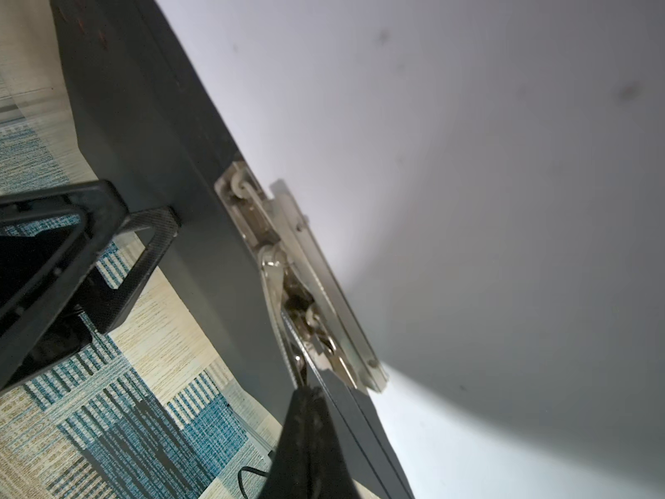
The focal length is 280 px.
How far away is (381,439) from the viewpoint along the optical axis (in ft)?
0.446

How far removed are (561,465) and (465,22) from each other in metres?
0.090

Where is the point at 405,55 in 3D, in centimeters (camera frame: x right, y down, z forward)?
(1.1, -2.7, 4.2)

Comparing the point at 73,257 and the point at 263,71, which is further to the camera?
the point at 73,257

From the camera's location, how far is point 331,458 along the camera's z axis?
6.5cm

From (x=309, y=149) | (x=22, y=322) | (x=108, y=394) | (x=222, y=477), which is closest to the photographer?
(x=309, y=149)

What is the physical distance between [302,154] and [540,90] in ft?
0.135

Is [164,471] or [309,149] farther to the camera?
[164,471]

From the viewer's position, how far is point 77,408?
0.503m

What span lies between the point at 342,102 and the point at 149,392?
2.405 feet

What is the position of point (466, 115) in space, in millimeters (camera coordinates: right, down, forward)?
(19, -18, 42)

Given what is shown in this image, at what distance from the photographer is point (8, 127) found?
47.9 centimetres

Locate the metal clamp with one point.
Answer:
(293,277)

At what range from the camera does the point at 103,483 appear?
1.696 feet

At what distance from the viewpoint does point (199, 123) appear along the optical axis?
3.32 inches

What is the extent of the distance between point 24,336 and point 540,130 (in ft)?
0.519

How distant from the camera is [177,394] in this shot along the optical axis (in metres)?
0.611

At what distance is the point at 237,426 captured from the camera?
0.687 meters
